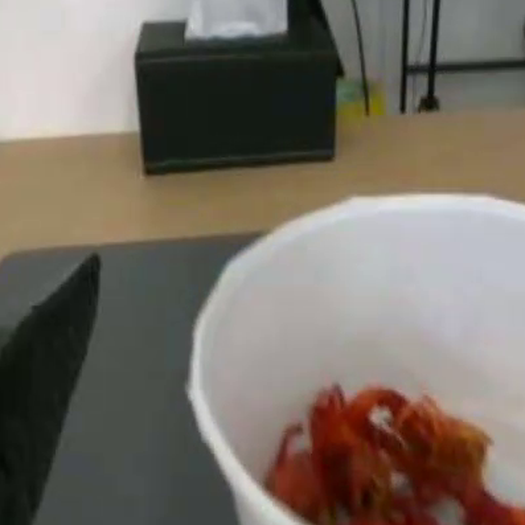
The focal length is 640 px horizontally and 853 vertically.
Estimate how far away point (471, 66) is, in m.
3.074
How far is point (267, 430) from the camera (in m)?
0.303
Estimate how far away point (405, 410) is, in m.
0.320
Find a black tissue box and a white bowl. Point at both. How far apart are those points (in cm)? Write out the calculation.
Black tissue box: at (251, 101), depth: about 64.0 cm
White bowl: at (450, 299), depth: about 35.2 cm
Gap in the image plane: about 19.4 cm
Depth gap = 64.0 - 35.2 = 28.8 cm
Straight-line distance = sqrt(gap in the image plane^2 + depth gap^2) = sqrt(19.4^2 + 28.8^2) = 34.7 cm
